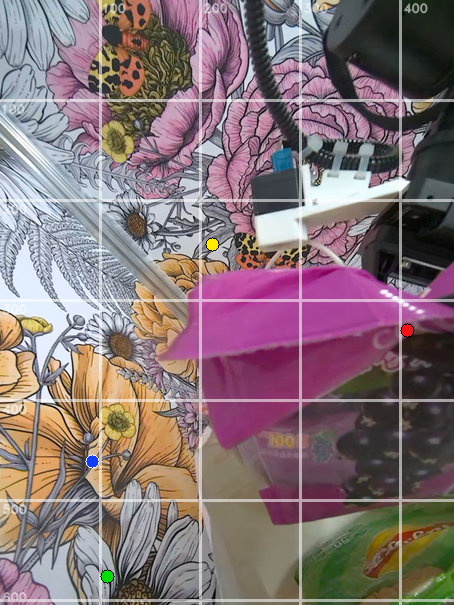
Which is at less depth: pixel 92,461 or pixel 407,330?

That's pixel 407,330.

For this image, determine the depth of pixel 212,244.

Looks like 27.0 inches.

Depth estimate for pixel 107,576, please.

I'd estimate 13.3 inches.

